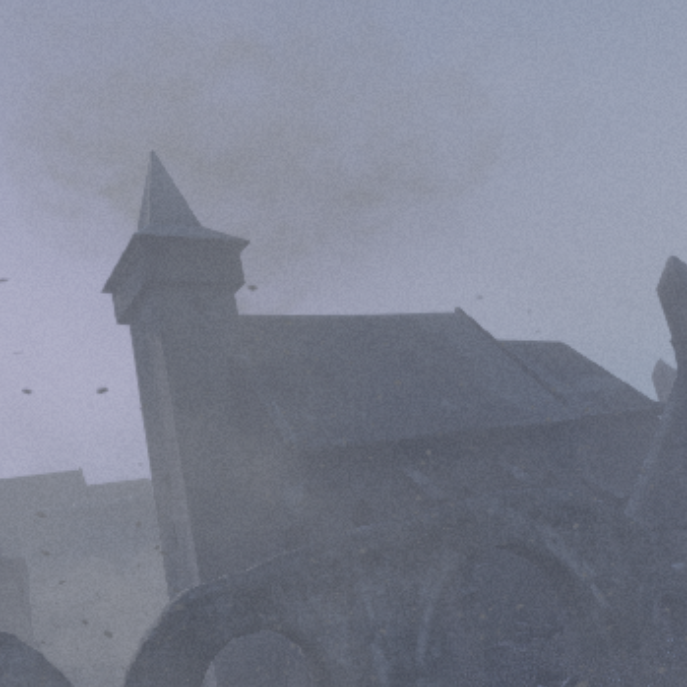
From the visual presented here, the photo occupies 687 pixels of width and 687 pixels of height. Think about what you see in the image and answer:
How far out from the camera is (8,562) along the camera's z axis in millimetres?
21703

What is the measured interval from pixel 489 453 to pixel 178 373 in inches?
452

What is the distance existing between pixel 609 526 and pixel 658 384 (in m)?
42.3

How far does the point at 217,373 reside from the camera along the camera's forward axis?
21242 mm

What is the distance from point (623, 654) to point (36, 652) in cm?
1450

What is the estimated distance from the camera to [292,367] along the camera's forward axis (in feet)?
74.5

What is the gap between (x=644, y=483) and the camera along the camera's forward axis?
24.6 m

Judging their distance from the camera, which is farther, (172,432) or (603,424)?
(603,424)

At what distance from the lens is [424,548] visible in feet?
50.3

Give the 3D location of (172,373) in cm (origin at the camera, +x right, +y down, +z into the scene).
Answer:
(-577, 103, 2031)

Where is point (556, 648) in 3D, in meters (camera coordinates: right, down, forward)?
(5.74, 8.51, 17.74)

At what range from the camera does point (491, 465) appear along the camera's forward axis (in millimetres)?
23272

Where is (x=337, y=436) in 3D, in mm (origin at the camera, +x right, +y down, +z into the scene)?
(-304, 2986, 19830)

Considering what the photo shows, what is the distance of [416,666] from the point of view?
14227 mm

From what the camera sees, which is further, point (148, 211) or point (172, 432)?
point (148, 211)

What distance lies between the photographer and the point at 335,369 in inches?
927

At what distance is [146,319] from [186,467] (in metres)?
5.73

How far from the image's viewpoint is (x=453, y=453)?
22487 millimetres

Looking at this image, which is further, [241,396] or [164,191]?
[164,191]

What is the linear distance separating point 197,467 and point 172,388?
273 centimetres

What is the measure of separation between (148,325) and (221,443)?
504cm

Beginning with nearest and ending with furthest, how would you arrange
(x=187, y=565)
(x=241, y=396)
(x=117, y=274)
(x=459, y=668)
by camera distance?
(x=459, y=668)
(x=187, y=565)
(x=241, y=396)
(x=117, y=274)

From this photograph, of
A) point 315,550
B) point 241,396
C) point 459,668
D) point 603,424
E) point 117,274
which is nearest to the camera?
point 315,550
